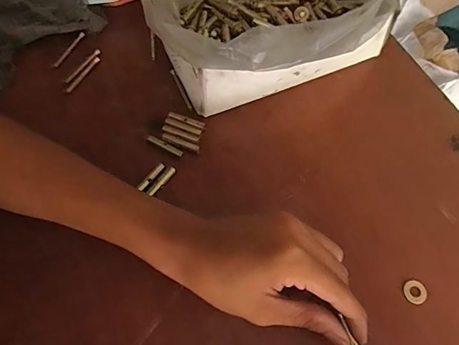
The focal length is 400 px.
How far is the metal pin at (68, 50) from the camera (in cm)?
41.1
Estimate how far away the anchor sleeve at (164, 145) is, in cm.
36.0
